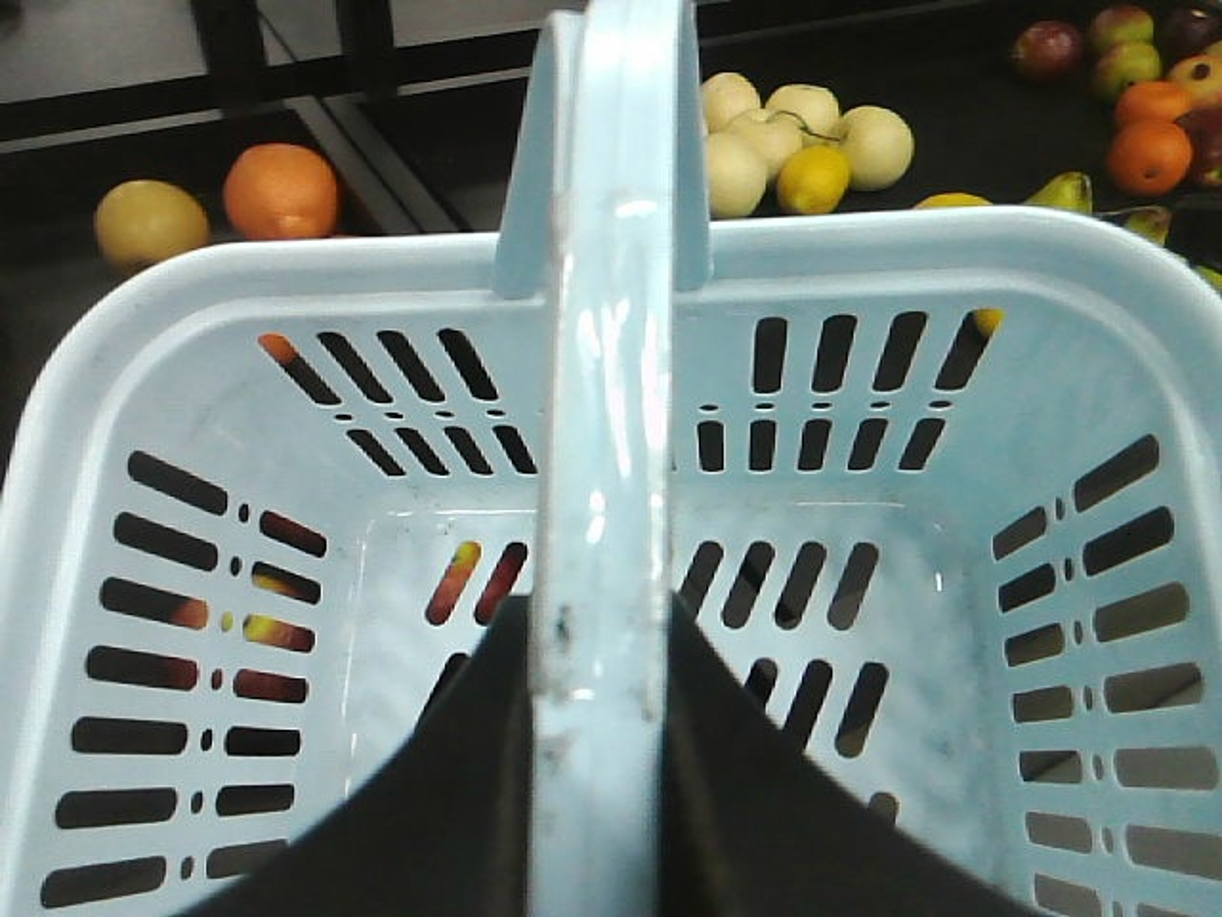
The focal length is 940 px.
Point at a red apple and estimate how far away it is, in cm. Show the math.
Pixel: (1045, 52)
Endpoints: (1011, 50), (1083, 50)
Size in the image = 1083 - 1011 = 72 px
Real size ~ 8.6 cm
Depth = focal length * real size / size in the image = 940 * 8.6 / 72 = 112.3 cm
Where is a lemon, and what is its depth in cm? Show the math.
Pixel: (812, 182)
Endpoints: (778, 179), (848, 179)
Size in the image = 848 - 778 = 70 px
Real size ~ 6.6 cm
Depth = focal length * real size / size in the image = 940 * 6.6 / 70 = 88.6 cm
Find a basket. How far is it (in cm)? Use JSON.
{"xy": [294, 457], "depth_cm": 29.5}
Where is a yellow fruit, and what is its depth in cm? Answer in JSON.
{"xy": [146, 220], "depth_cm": 74.4}
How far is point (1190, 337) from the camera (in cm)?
19.8
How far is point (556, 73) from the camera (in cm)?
11.8
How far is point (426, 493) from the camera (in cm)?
34.2
